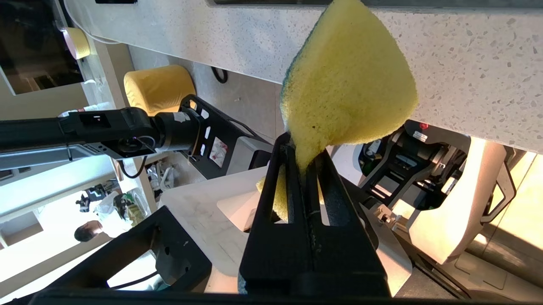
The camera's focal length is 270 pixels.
1. I need to know: is the surface at x=529, y=115 nearer the camera than the surface at x=96, y=239 is? True or false?
true
2. depth of the surface at x=456, y=241
Measure in cm. Answer in a sentence.
It's about 93.2 centimetres away.
3. How far away from the viewer does the surface at x=197, y=87 sit (cm)? Answer in a sentence.
I'd estimate 235.0 centimetres.
